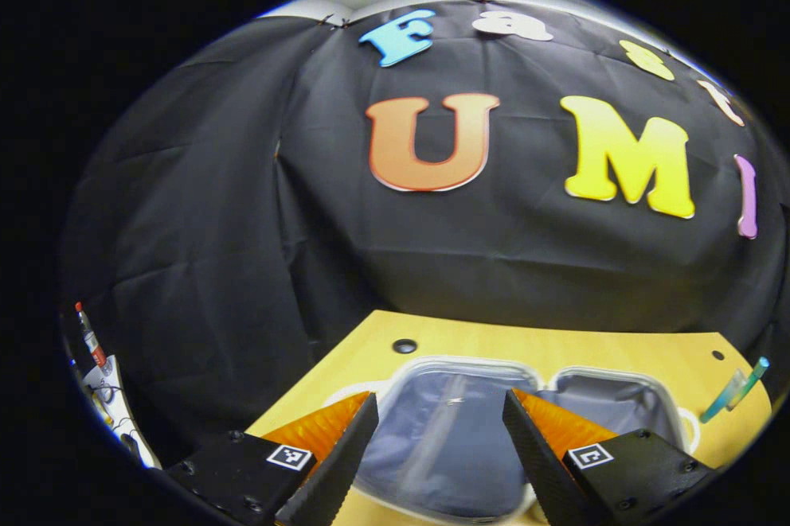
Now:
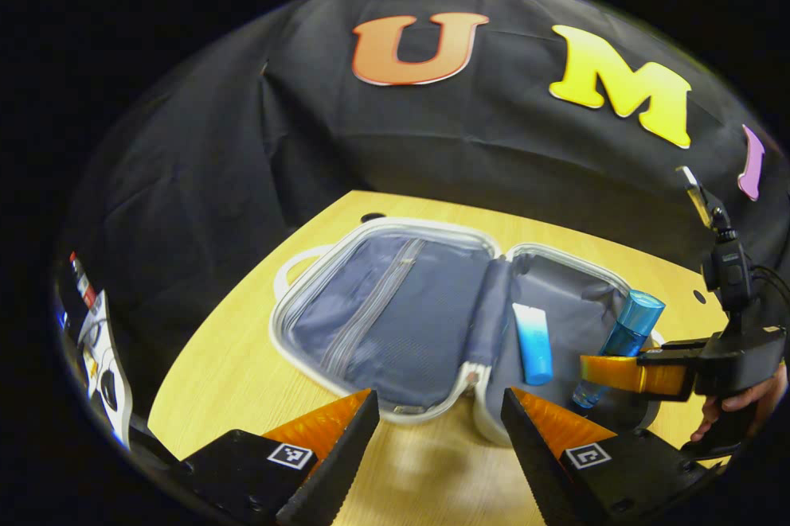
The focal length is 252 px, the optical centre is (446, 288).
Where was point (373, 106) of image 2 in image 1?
[395, 216]
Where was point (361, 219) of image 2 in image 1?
[393, 345]
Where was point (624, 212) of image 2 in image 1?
[641, 303]
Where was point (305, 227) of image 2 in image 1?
[335, 349]
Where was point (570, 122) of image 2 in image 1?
[589, 224]
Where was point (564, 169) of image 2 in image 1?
[584, 275]
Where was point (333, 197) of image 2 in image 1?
[358, 317]
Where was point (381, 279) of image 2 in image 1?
[432, 418]
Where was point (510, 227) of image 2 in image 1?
[538, 345]
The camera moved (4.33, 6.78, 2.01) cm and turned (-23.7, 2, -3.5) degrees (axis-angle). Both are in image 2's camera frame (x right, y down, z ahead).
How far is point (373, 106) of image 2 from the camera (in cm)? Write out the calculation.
In image 1: (395, 216)
Lens distortion: too large to triangulate
Depth by eye: about 37.5 cm
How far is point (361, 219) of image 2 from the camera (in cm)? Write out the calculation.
In image 1: (393, 345)
Lens distortion: too large to triangulate
Depth by eye: about 45.1 cm
